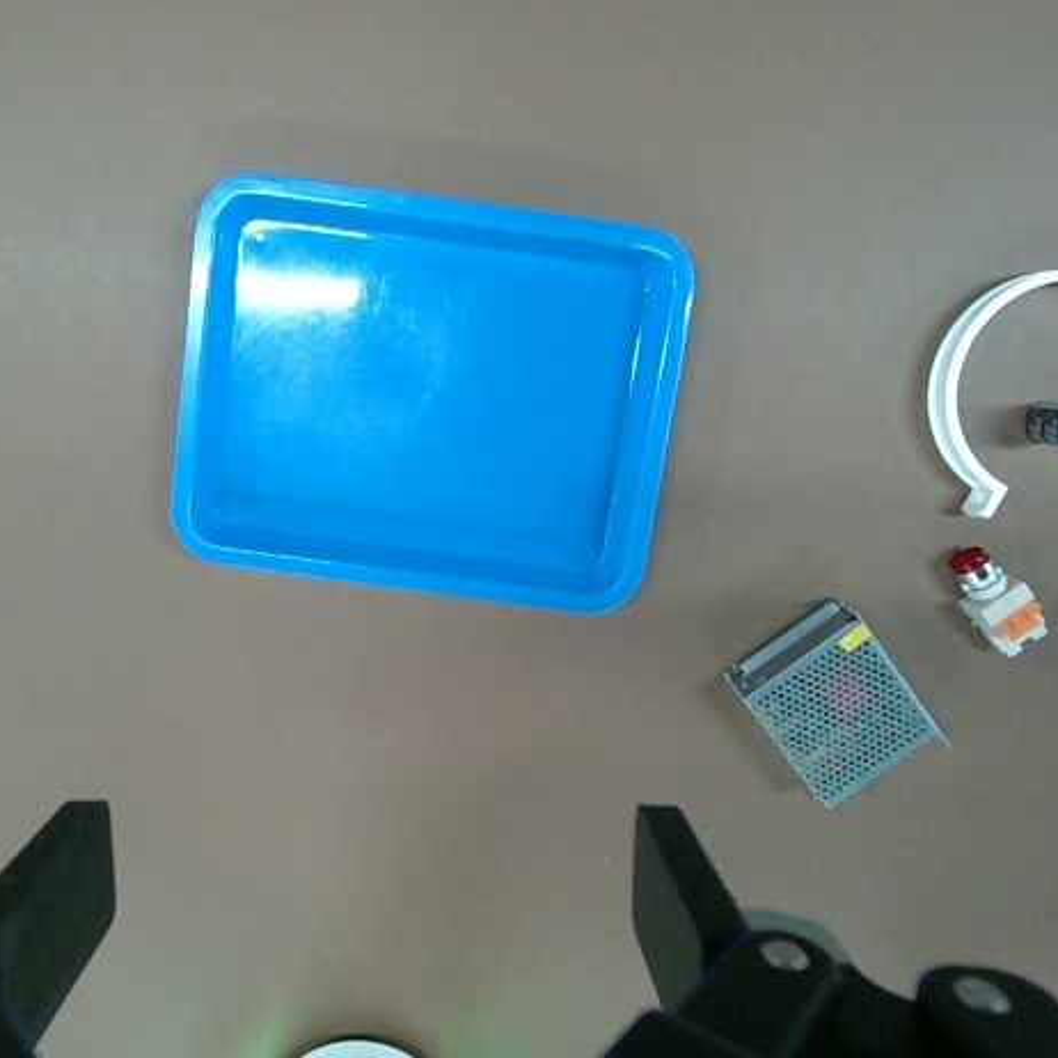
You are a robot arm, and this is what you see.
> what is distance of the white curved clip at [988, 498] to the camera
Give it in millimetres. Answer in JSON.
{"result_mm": 619}
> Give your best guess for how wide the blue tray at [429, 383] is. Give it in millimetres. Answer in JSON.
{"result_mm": 332}
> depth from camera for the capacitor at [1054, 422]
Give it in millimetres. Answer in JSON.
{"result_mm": 599}
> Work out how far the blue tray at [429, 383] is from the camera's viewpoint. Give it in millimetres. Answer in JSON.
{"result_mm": 631}
